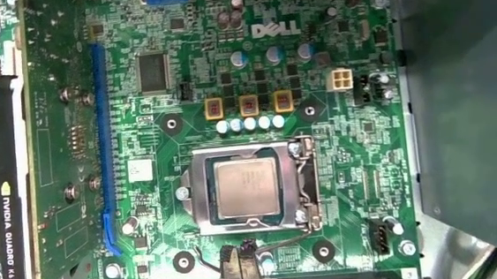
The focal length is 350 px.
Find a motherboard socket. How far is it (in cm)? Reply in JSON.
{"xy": [249, 188], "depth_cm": 18.3}
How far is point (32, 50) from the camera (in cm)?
12.7
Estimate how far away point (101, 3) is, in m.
0.197
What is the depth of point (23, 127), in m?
0.123
